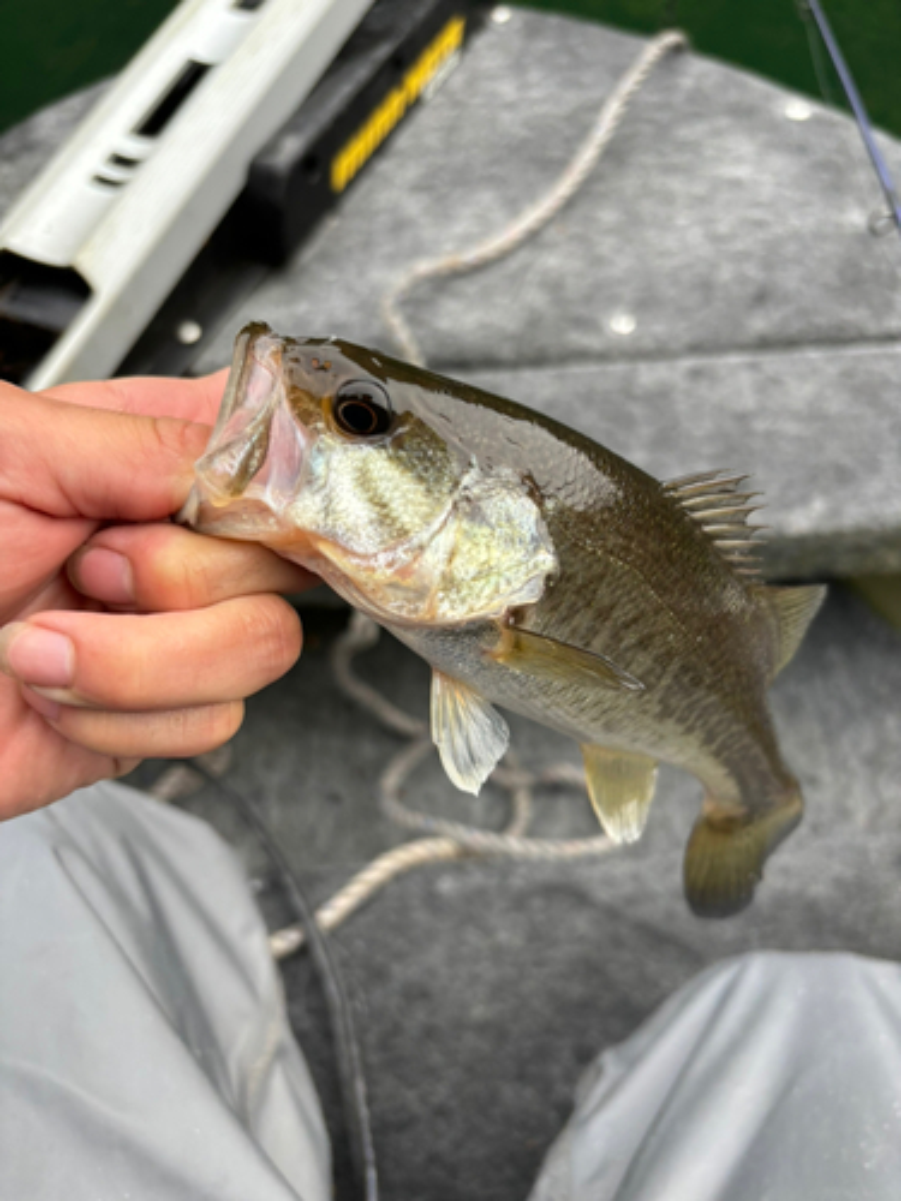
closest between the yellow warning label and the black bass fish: the black bass fish
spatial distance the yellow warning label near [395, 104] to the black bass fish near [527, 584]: 33 centimeters
